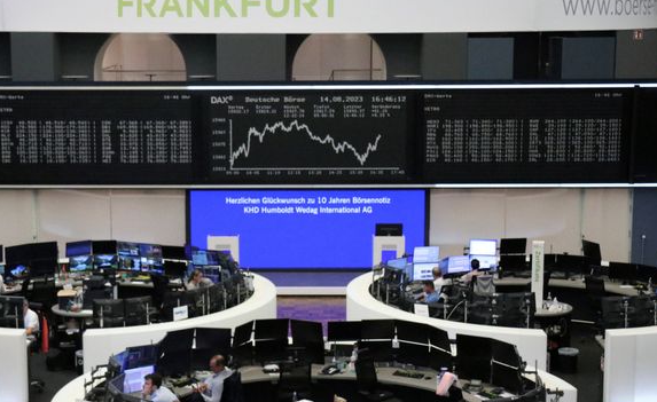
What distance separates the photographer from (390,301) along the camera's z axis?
14.3 m

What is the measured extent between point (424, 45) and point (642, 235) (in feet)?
16.1

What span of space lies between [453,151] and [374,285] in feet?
11.3

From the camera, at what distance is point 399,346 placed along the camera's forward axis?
12291 millimetres

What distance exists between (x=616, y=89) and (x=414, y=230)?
3968mm

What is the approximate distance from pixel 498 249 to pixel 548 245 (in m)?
1.26

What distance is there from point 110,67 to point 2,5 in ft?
63.4

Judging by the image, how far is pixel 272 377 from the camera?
38.2 feet

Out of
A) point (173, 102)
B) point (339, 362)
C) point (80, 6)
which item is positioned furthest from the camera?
point (173, 102)

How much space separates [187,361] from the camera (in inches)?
455

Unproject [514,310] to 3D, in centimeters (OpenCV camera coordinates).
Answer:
(232, 137, 1353)

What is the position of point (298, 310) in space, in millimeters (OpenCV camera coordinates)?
(-476, 1754, 17175)

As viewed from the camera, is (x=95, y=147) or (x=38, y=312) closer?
(x=38, y=312)

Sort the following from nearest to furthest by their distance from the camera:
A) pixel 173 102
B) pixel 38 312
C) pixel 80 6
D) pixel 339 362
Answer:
1. pixel 80 6
2. pixel 339 362
3. pixel 38 312
4. pixel 173 102

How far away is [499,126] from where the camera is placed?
1726 centimetres

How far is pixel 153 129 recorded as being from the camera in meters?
17.1

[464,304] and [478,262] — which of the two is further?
[478,262]

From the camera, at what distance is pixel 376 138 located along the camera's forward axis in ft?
56.6

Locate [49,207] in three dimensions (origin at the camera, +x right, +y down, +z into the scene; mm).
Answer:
(-4650, 115, 17867)

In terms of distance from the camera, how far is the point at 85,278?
52.8 ft

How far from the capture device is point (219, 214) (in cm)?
1785

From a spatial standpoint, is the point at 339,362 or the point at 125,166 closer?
the point at 339,362

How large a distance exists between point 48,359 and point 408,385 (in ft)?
17.3
